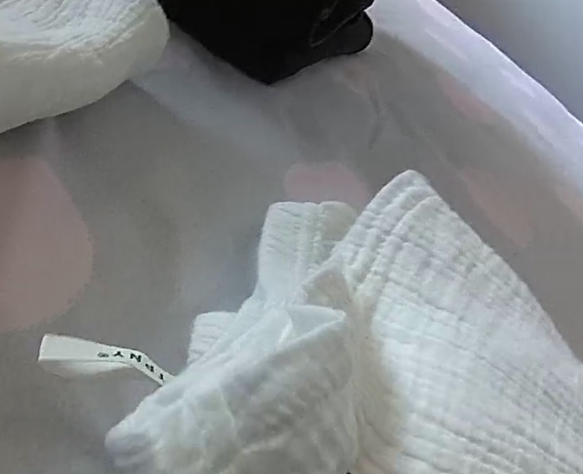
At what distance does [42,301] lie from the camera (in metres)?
0.176

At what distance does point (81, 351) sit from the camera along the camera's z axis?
172 millimetres

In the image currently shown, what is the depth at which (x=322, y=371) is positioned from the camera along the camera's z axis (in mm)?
137

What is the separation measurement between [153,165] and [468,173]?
0.258 meters

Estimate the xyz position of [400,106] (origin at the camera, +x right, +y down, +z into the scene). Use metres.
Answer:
(0.079, -0.095, 0.456)

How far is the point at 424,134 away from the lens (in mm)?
442

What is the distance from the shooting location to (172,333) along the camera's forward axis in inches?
7.69

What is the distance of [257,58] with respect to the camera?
0.351 meters

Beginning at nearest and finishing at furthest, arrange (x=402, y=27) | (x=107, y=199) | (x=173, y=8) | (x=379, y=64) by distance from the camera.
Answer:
(x=107, y=199) < (x=173, y=8) < (x=379, y=64) < (x=402, y=27)

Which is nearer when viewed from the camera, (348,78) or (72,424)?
(72,424)

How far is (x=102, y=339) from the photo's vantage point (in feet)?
0.587

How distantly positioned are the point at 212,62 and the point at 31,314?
212mm

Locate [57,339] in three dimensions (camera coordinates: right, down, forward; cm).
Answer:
(-6.5, 2.8, 17.0)

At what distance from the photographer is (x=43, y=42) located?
7.74 inches

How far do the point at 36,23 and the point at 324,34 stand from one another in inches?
7.61

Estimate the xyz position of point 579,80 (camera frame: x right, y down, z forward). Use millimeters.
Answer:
(783, -444, 1601)

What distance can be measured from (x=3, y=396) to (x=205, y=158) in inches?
5.87

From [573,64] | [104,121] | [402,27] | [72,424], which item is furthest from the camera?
[573,64]

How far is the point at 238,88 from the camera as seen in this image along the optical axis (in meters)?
0.338

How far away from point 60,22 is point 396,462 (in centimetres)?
20.2

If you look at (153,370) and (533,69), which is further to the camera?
(533,69)

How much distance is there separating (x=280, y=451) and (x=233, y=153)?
0.185 meters

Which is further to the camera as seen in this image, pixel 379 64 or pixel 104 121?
pixel 379 64
